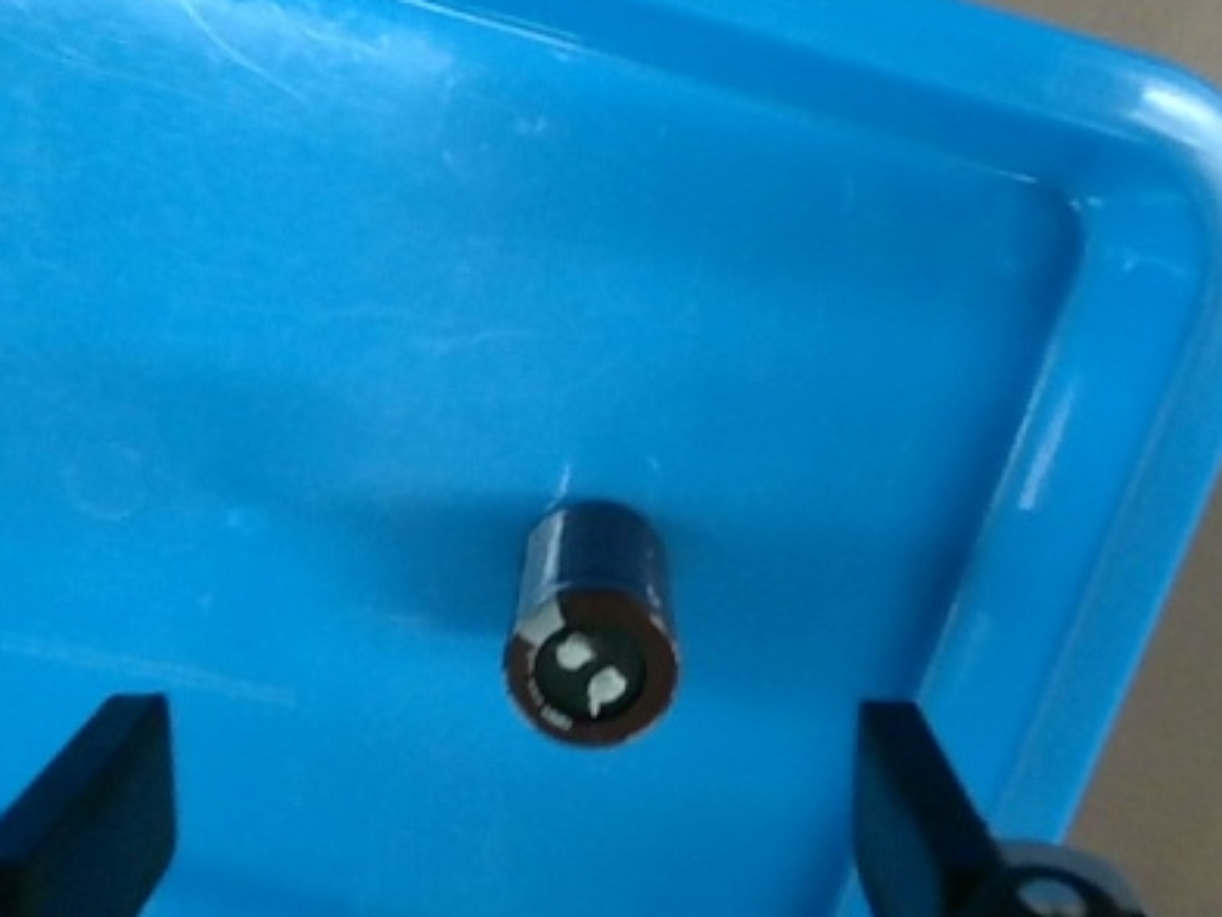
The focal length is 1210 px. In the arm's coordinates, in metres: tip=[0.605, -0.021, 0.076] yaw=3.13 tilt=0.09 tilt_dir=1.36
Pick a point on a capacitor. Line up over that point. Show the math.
Capacitor: pixel (589, 660)
Spot straight below the gripper: (531, 645)
Error right in the picture ≈ 0.009 m
Error up in the picture ≈ -0.004 m
Picture right, in the arm's axes = (cos(yaw), sin(yaw)) = (cos(3.13), sin(3.13)) = (-1.000, 0.012)
Picture up, in the arm's axes = (-sin(yaw), cos(yaw)) = (-0.012, -1.000)
Move = error right · picture right + error up · picture up = 0.009 · (-1.000, 0.012) + (-0.004) · (-0.012, -1.000) = (-0.009, 0.004) m
New position = tip + move = (0.605, -0.021) + (-0.009, 0.004) = (0.596, -0.017) m
Length of the move = √((-0.009)² + 0.004²) = 0.010 m
Lined up before the move (within 0.02 m)? 0.010 < 0.02, so yes
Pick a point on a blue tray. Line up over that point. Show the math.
Blue tray: pixel (153, 203)
Spot straight below the gripper: (531, 645)
Error right in the picture ≈ -0.073 m
Error up in the picture ≈ 0.072 m
Picture right, in the arm's axes = (cos(yaw), sin(yaw)) = (cos(3.13), sin(3.13)) = (-1.000, 0.012)
Picture up, in the arm's axes = (-sin(yaw), cos(yaw)) = (-0.012, -1.000)
Move = error right · picture right + error up · picture up = -0.073 · (-1.000, 0.012) + 0.072 · (-0.012, -1.000) = (0.072, -0.073) m
New position = tip + move = (0.605, -0.021) + (0.072, -0.073) = (0.677, -0.094) m
Length of the move = √(0.072² + (-0.073)²) = 0.103 m
Lined up before the move (within 0.02 m)? 0.103 ≥ 0.02, so no
